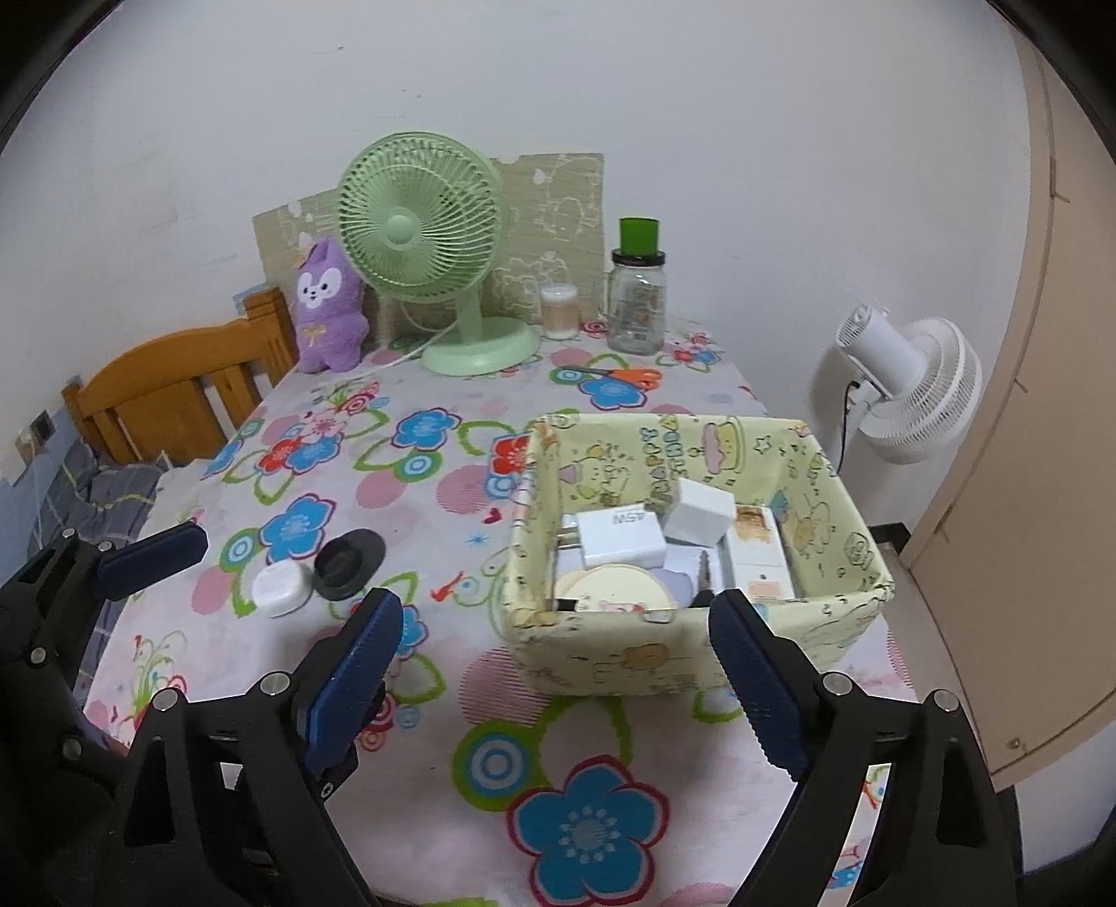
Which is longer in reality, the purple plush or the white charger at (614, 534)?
The purple plush.

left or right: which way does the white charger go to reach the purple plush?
Left.

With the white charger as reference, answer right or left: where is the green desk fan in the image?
Left.

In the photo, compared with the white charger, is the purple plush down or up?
Up.

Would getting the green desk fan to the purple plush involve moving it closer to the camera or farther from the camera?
Farther.

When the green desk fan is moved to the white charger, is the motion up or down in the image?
Down.

